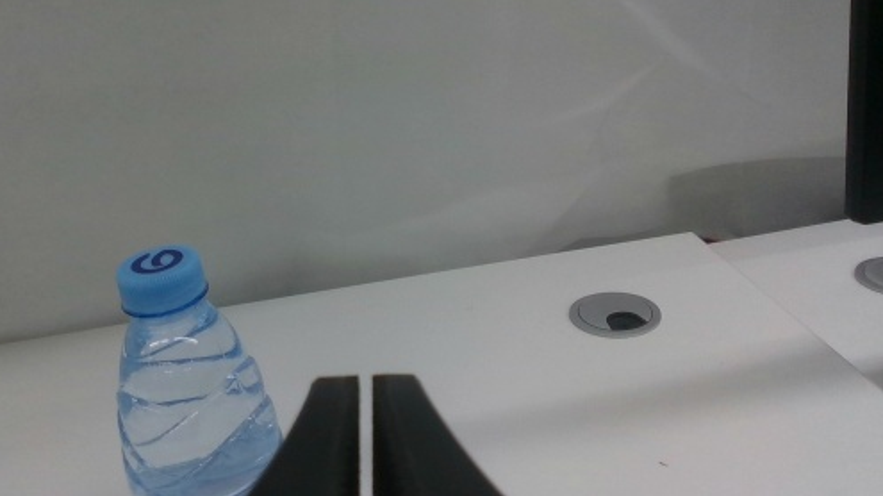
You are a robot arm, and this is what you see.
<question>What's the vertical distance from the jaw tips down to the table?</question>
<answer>approximately 19.2 centimeters</answer>
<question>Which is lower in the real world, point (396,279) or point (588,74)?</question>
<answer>point (396,279)</answer>
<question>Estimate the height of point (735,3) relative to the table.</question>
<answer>approximately 17.2 centimeters</answer>
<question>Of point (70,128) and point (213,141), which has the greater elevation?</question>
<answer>point (70,128)</answer>
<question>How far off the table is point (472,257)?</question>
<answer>approximately 0.0 centimeters</answer>
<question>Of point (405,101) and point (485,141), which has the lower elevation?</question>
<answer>point (485,141)</answer>
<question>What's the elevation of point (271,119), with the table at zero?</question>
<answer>approximately 14.4 centimeters</answer>
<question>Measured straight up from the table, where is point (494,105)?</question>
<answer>approximately 12.5 centimeters</answer>
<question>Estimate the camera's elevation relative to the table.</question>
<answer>approximately 26.3 centimeters</answer>
